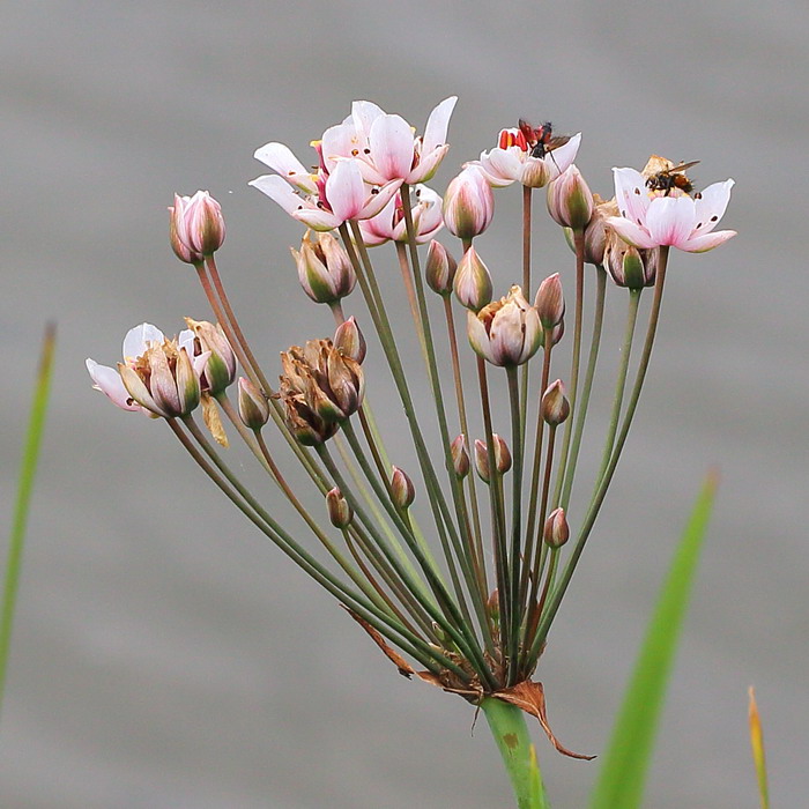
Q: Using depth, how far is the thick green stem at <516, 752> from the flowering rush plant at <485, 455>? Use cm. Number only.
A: 5.3
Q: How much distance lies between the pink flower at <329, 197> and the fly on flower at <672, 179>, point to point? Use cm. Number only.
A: 6.9
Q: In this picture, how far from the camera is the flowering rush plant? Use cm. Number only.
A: 34.9
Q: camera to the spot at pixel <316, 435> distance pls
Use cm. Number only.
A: 31.9
